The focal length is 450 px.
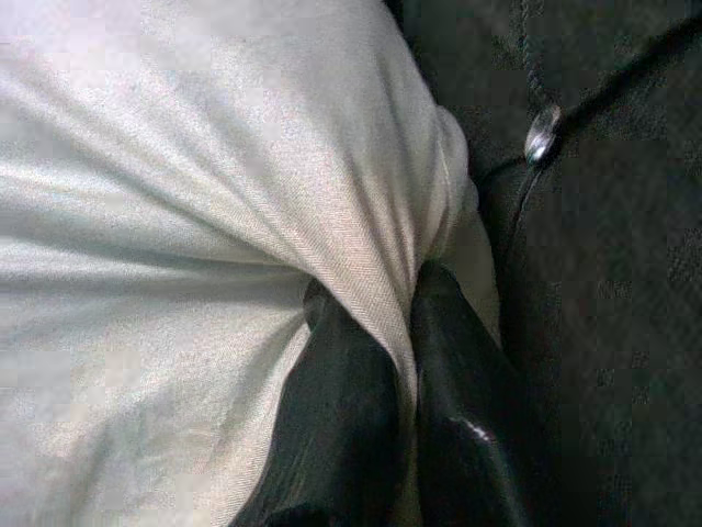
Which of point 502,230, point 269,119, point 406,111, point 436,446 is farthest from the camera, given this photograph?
point 502,230

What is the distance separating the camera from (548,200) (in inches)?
4.92

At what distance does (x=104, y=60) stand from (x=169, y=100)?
21 millimetres

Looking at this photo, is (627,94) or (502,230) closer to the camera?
(627,94)

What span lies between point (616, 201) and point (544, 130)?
3.2 centimetres

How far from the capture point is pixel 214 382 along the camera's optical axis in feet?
0.315

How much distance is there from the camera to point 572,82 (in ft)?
0.393

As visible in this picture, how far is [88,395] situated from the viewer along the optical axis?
10.0cm

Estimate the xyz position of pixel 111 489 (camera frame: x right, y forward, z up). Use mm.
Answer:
(-53, 98, -51)

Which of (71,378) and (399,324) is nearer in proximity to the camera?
(399,324)

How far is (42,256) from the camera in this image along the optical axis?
10.0 centimetres

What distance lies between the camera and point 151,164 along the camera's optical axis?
0.297 feet

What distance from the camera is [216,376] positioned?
96 mm

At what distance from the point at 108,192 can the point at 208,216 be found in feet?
0.087

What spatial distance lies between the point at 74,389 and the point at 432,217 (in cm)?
9.0

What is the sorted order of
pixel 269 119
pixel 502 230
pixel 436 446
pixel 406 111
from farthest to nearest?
pixel 502 230, pixel 406 111, pixel 269 119, pixel 436 446

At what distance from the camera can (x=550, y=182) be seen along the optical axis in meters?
0.125

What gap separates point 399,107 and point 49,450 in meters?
0.113

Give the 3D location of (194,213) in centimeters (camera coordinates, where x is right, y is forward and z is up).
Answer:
(-3.1, 8.8, 0.9)

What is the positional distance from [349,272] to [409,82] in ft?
0.251

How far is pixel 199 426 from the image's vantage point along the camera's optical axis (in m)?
0.095

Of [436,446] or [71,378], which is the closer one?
[436,446]

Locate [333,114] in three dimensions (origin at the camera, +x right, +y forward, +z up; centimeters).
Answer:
(-0.4, 8.9, 2.9)
